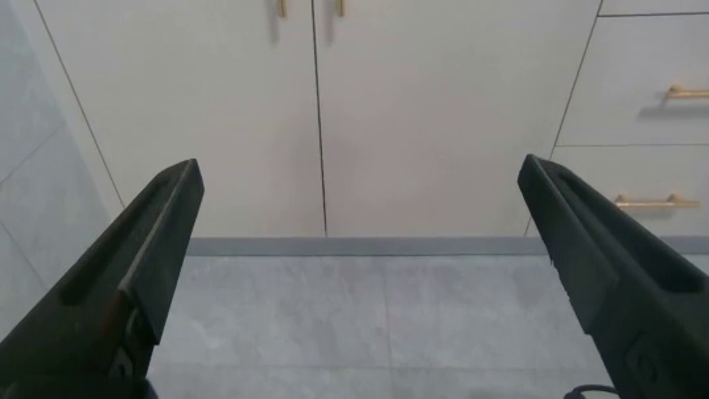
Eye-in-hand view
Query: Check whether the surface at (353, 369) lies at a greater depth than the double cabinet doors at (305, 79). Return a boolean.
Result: true
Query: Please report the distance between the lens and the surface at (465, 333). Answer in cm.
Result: 88 cm
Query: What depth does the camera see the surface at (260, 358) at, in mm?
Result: 833 mm
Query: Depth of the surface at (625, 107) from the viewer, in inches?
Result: 30 in
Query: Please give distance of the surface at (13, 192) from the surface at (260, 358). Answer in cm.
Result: 51 cm
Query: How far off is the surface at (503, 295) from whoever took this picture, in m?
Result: 0.95 m
